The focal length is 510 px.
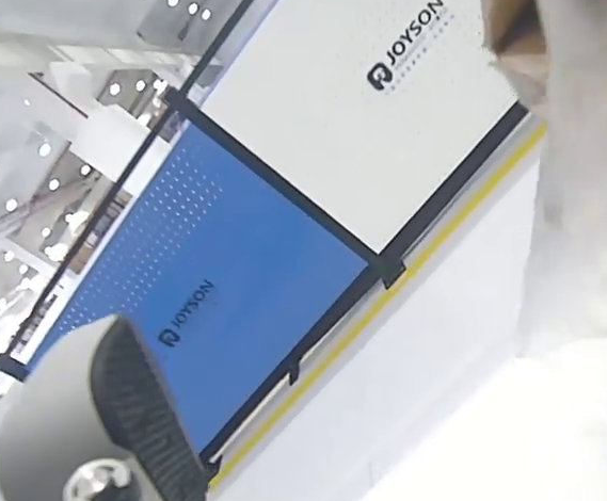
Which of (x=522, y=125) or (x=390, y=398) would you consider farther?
(x=522, y=125)

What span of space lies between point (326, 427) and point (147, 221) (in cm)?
118.5

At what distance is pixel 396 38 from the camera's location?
209.5cm

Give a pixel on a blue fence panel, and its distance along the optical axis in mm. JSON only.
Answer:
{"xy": [195, 274], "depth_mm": 2455}

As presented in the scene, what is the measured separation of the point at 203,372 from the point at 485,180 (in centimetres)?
165.7

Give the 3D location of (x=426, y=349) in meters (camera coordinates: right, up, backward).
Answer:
(0.426, -0.341, -1.730)

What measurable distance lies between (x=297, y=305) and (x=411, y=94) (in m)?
1.08

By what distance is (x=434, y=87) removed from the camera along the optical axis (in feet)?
7.08

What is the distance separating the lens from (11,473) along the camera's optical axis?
9.0 centimetres

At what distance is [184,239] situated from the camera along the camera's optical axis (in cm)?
239.5

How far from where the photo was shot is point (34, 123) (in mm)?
4996

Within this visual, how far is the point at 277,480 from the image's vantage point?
2058 mm

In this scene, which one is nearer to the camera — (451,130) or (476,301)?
(476,301)

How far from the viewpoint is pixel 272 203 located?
2.33m

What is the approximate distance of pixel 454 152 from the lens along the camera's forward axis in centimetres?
225.1

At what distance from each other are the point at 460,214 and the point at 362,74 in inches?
27.59

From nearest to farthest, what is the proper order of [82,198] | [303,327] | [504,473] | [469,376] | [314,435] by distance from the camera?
[504,473], [469,376], [314,435], [303,327], [82,198]

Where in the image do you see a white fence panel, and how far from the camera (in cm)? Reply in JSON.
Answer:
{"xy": [397, 37], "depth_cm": 209.5}

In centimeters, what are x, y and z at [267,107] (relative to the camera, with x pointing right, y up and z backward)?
(-13.8, 56.7, -219.4)
